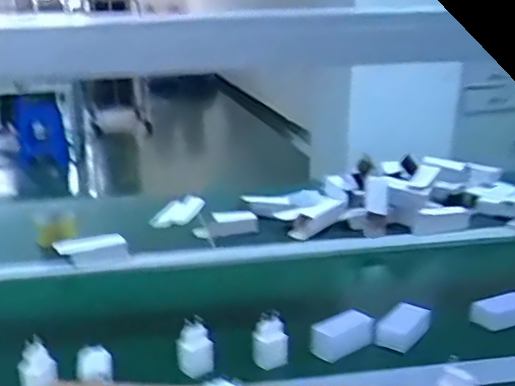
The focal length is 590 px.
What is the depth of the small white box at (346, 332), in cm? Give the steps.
Edges: (310, 351), (374, 319)
Real span ≈ 10.6 cm
Span in the image = √((374 - 310)² + (351 - 319)²) = 72 px
Distance from the camera = focal length × real span / span in the image = 590 × 10.6 / 72 = 86.9 cm
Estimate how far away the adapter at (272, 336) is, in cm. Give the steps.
Edges: (270, 310), (270, 370)
Real span ≈ 8.5 cm
Span in the image = 370 - 310 = 60 px
Distance from the camera = focal length × real span / span in the image = 590 × 8.5 / 60 = 83.6 cm
